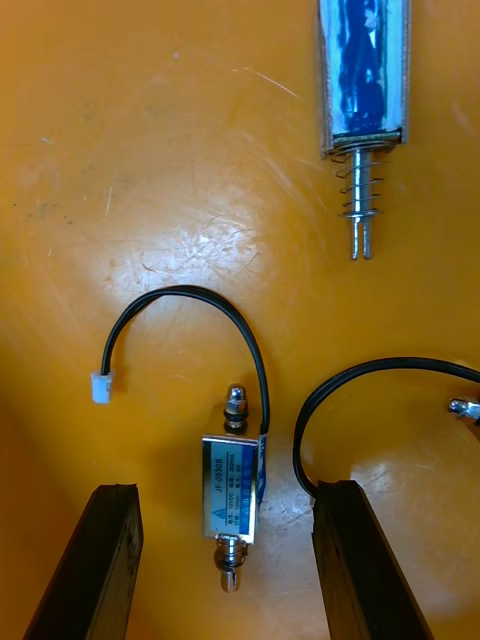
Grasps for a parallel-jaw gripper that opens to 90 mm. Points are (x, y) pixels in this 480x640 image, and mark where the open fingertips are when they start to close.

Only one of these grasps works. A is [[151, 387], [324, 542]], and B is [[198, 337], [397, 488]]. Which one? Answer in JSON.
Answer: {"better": "A", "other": "slips"}

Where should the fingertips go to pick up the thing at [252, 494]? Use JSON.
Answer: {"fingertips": [[170, 481], [304, 497]]}

